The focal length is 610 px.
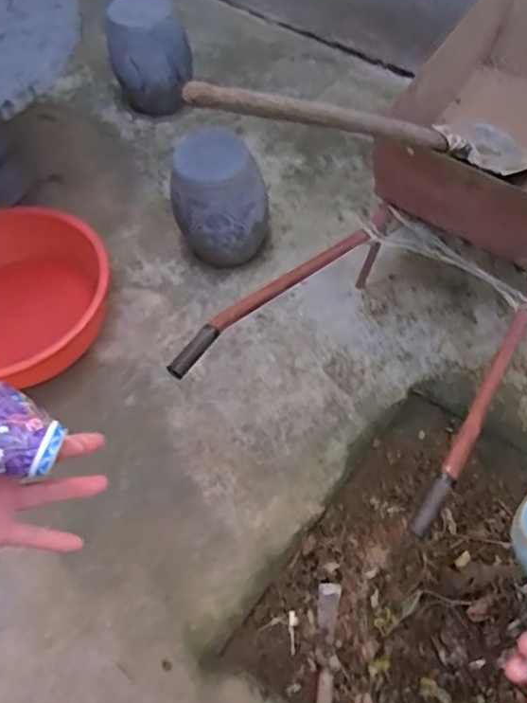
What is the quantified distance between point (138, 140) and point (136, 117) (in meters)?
0.080

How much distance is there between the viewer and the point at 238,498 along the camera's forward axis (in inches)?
58.41

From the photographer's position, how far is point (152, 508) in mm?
1487

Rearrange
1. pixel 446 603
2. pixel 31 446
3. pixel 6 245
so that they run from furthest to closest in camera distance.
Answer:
pixel 6 245
pixel 446 603
pixel 31 446

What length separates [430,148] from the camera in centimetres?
125.5

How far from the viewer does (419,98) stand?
137.2cm

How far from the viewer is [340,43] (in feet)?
7.408

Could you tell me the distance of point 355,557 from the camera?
1347mm

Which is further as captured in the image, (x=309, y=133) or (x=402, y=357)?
(x=309, y=133)

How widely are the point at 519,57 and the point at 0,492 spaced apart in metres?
1.583

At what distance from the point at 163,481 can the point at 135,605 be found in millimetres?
289

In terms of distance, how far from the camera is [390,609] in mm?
1254

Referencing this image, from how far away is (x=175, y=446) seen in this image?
1.570 m

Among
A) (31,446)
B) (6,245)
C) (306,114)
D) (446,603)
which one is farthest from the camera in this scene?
(6,245)

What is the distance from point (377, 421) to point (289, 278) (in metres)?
0.465

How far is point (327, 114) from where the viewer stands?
41.46 inches

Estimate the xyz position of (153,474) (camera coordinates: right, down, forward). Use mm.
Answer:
(-266, 305, 1538)

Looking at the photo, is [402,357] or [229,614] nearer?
[229,614]

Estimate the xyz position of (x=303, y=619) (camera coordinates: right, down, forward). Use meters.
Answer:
(0.088, 0.569, 1.285)

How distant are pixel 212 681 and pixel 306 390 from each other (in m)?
0.715

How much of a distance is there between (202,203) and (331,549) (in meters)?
0.937

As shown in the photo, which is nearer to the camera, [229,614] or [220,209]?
[229,614]

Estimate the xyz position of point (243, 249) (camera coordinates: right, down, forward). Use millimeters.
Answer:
(-51, -290, 1772)
